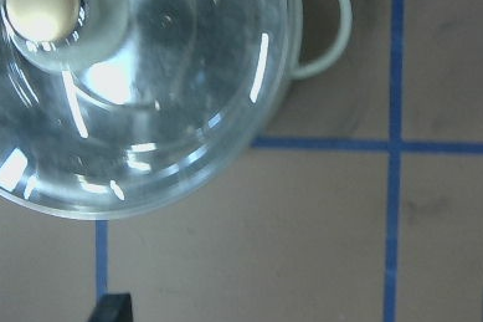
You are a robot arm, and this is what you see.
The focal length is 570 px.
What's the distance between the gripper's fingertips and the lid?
173 millimeters.
